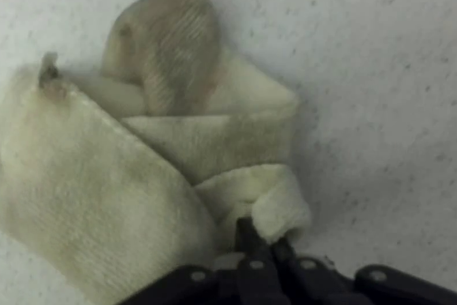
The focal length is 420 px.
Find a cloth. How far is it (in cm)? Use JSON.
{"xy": [123, 158], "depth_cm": 17.6}
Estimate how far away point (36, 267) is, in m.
0.218
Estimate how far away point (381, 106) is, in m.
0.227
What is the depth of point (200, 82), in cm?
18.9
